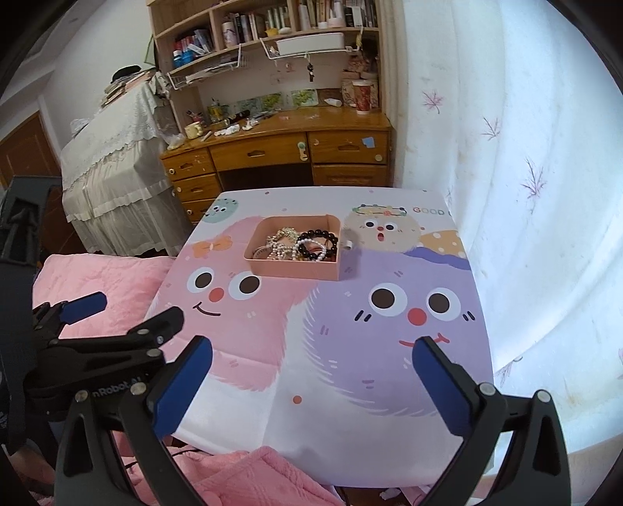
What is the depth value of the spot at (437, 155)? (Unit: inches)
20.9 in.

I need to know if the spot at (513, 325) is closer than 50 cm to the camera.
Yes.

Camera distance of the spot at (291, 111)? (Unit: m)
1.122 m.

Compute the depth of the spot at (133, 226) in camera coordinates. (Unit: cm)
133.0 cm.

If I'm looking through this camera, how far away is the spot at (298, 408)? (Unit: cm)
29.1 cm.

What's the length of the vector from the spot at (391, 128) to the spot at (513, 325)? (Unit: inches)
35.1 in.

